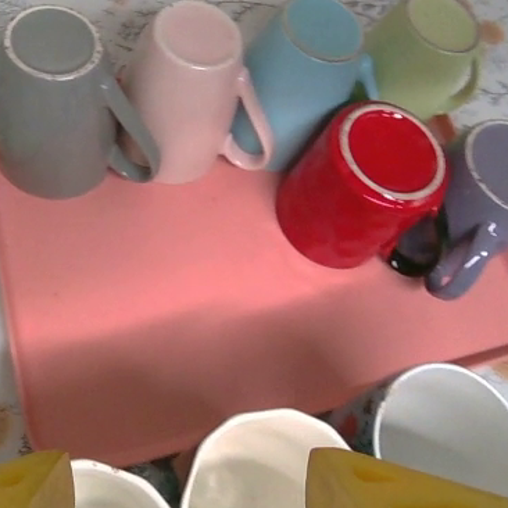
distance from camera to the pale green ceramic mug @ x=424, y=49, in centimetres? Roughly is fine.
35 centimetres or so.
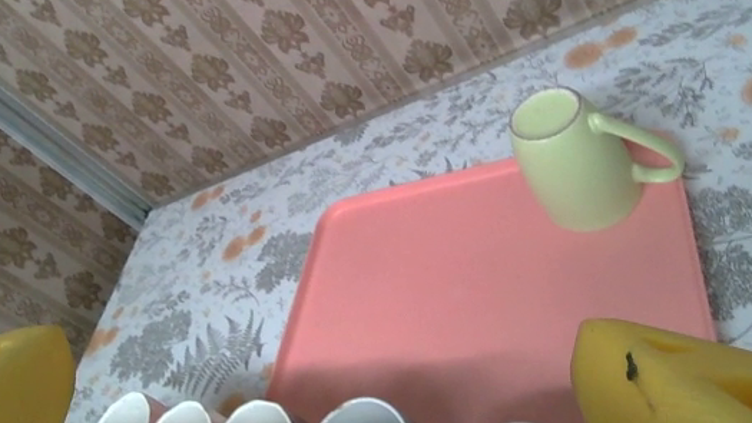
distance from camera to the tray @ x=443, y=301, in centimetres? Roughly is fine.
50 centimetres or so.
